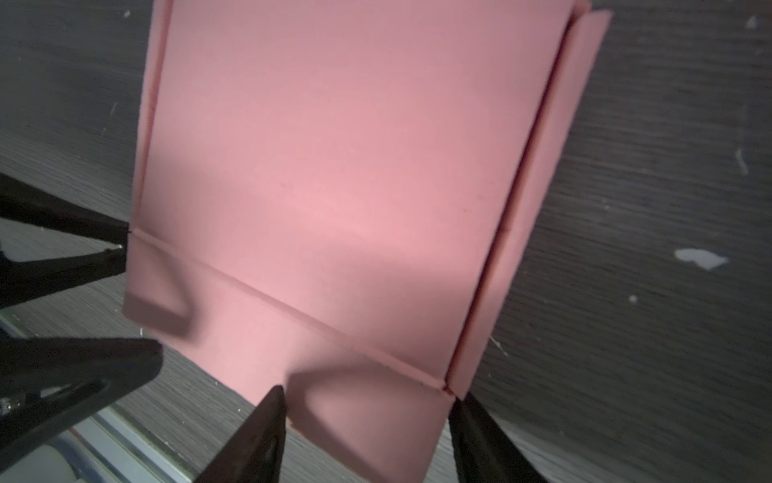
**Question:** Homework: in the wrist camera image, how far above or below the gripper axis is the pink paper box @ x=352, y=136?
**Answer:** up 7.8 cm

**Question:** What's the distance from my viewpoint to the pink paper box?
**Answer:** about 8.3 cm

